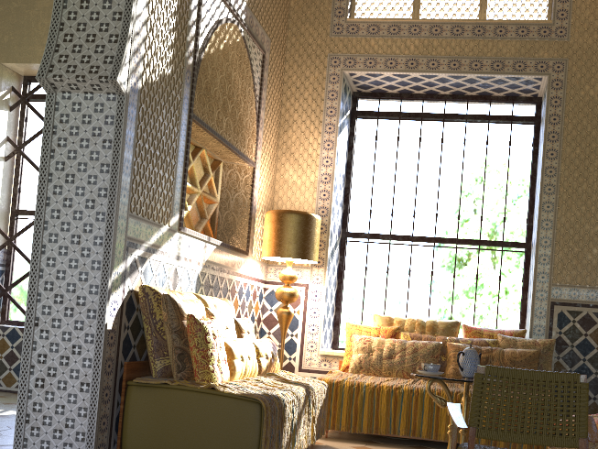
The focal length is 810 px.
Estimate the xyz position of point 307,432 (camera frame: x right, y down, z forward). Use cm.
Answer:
(8, 209, 802)

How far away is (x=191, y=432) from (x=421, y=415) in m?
3.70

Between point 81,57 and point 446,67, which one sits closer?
point 81,57

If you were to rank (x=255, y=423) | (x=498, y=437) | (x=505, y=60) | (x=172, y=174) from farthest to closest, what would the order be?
(x=505, y=60)
(x=172, y=174)
(x=255, y=423)
(x=498, y=437)

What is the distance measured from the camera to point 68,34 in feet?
22.7

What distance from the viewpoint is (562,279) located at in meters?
10.6

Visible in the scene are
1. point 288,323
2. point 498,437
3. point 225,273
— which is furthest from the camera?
point 288,323

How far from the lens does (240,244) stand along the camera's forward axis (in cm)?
1036

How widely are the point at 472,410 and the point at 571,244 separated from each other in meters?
6.77

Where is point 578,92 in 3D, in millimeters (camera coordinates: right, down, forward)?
(3740, -1763, 10932)

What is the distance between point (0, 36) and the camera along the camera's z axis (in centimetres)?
1291

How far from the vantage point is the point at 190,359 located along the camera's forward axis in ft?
23.0

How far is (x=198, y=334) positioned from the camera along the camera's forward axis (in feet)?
22.7

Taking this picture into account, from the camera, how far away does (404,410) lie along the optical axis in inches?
374

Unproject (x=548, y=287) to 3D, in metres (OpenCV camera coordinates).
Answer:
(3.31, 0.83, 10.65)

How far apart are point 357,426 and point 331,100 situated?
4651mm

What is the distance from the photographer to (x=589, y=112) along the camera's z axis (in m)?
10.9

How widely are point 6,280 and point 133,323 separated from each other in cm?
666

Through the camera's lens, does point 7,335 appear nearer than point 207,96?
No

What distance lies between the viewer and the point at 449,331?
34.8ft

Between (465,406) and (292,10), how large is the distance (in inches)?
261

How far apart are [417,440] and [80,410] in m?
5.11

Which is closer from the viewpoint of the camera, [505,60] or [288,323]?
[288,323]
